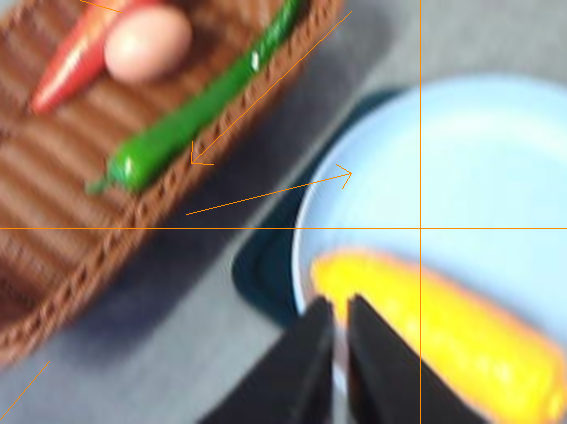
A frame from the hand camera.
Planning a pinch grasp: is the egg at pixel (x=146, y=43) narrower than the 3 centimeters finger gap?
no
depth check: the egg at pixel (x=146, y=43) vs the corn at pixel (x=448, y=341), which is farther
the egg
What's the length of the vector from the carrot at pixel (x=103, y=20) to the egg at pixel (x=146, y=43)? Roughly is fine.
4 centimeters
